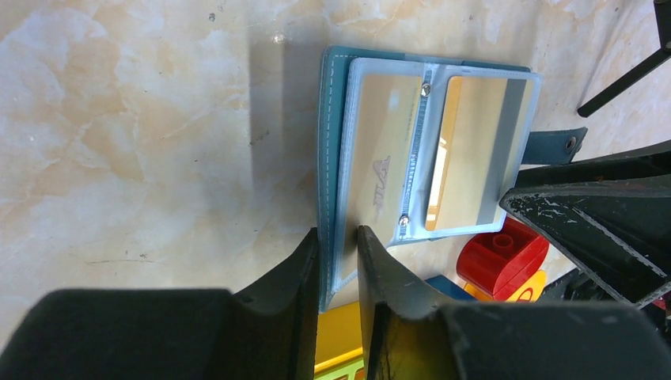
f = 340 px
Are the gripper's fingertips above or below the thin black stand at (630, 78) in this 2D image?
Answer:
below
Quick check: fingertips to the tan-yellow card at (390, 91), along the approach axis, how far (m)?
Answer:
0.041
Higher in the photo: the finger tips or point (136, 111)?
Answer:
point (136, 111)
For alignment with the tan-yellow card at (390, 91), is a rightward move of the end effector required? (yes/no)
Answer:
yes
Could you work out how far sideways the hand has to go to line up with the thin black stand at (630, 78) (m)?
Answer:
right by 0.211
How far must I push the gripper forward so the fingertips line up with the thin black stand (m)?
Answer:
0.140
